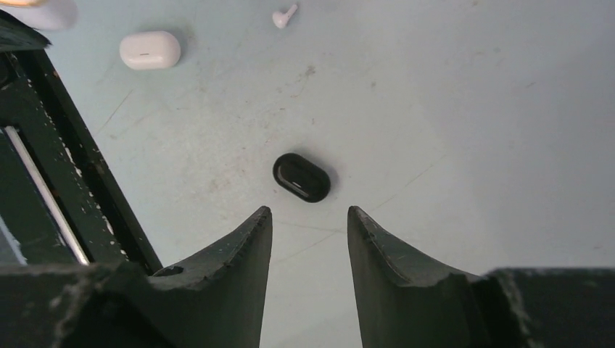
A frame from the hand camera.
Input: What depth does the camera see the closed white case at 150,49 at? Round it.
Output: 13 inches.
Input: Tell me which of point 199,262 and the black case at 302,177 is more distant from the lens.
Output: The black case at 302,177.
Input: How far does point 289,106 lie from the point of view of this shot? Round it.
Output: 14 inches.
